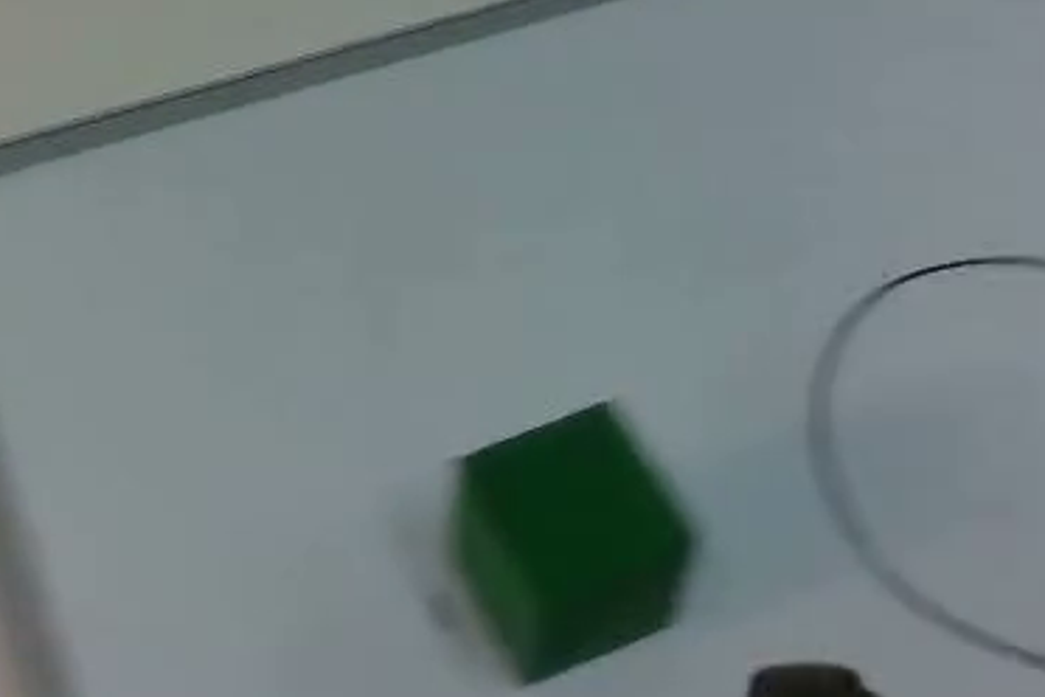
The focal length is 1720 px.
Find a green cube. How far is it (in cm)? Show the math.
Pixel: (571, 535)
Opposite edges: (519, 437), (623, 645)
Size in the image = √((623 − 519)² + (645 − 437)²) = 233 px
Actual size ≈ 6.6 cm
Distance from the camera = focal length × actual size / size in the image = 1720 × 6.6 / 233 = 48.7 cm
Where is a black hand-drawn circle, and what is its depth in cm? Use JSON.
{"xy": [1001, 459], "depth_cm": 53.0}
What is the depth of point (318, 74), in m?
0.646
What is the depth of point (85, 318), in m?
0.570
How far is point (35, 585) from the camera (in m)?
0.504
